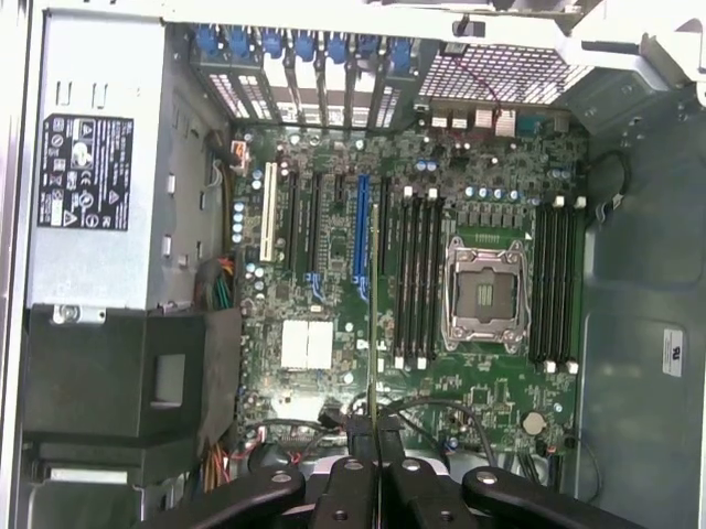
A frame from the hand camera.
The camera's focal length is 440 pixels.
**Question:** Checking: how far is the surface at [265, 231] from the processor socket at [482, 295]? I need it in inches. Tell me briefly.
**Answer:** Roughly 8.0 inches in a straight line.

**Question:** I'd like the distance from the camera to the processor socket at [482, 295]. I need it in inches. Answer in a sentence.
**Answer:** I'd estimate 15.5 inches.

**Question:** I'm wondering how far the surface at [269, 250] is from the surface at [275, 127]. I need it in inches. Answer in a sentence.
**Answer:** They're about 4.5 inches apart.

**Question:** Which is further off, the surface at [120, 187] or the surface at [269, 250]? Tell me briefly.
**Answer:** The surface at [269, 250], I'd say.

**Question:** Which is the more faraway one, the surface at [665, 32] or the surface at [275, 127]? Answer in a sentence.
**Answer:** The surface at [275, 127] is the more distant one.

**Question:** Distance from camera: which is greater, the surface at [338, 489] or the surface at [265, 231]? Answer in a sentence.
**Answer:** It would be the surface at [265, 231].

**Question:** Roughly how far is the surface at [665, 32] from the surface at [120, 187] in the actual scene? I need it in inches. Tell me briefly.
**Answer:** Around 13.0 inches.

